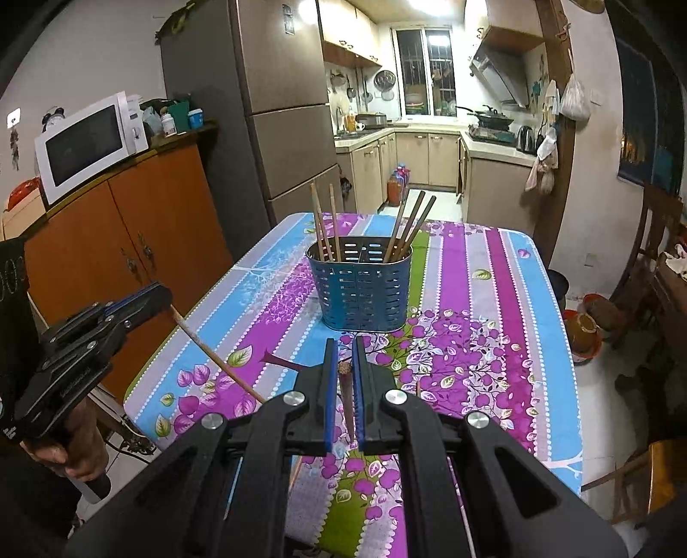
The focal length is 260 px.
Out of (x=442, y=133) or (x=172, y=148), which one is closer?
(x=172, y=148)

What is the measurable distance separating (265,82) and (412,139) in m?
2.409

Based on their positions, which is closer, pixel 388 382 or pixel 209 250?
pixel 388 382

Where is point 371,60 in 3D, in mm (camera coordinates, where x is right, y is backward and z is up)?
(284, -2103, 2437)

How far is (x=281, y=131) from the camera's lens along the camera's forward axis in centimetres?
90.8

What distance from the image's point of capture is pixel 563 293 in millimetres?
1124

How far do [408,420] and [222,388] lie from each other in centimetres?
40.0

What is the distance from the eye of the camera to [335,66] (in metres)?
2.182

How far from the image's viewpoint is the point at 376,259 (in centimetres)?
42.6

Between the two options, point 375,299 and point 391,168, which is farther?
point 391,168

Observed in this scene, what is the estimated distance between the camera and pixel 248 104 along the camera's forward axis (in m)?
0.737

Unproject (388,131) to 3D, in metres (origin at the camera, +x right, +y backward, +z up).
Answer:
(0.468, -2.489, 1.651)

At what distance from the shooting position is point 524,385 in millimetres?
307

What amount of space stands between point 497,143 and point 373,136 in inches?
42.82

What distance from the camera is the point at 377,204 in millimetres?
2408

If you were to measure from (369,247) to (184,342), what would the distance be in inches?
16.26

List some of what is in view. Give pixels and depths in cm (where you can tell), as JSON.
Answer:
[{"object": "table", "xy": [493, 301], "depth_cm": 45.1}, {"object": "microwave", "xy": [86, 145]}, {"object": "orange cabinet", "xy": [128, 240], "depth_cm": 65.7}, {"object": "blue perforated utensil holder", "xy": [360, 292], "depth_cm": 38.4}]

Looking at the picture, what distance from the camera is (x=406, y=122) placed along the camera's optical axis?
2.844m
